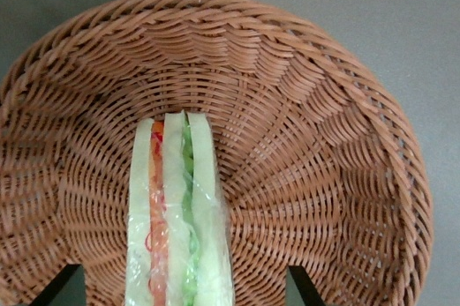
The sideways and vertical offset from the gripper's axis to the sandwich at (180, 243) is 5 mm left and 7 mm up.
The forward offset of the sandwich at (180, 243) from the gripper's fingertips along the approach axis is 15 mm.
